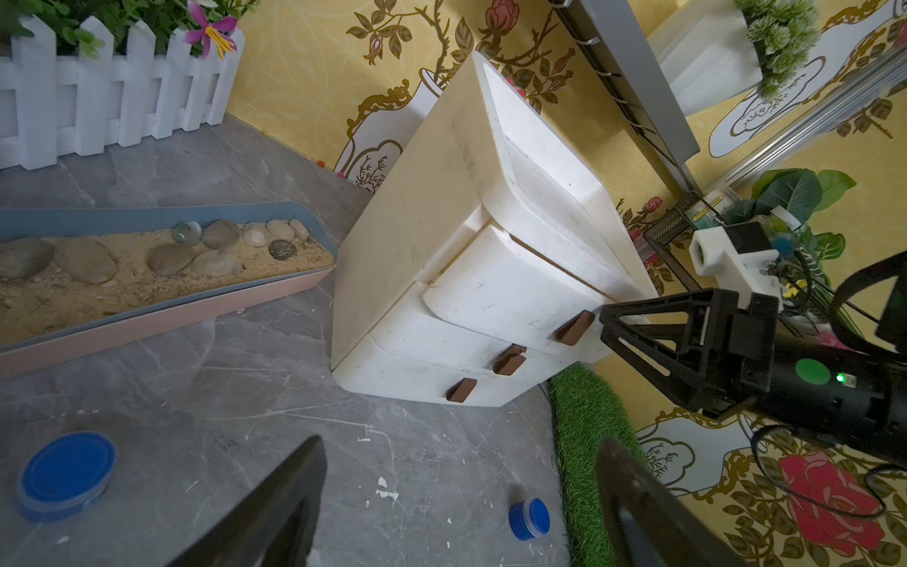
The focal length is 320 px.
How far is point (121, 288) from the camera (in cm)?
22.1
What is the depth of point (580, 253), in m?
0.244
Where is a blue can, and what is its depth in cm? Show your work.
Location: (530, 520)
Endpoints: (510, 524), (549, 514)
Apparent size = √((549 - 510)² + (524 - 514)²) = 40 px
True size ≈ 4.5 cm
Depth = focal length · true size / apparent size = 320 · 4.5 / 40 = 36.0 cm
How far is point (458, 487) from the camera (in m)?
0.344
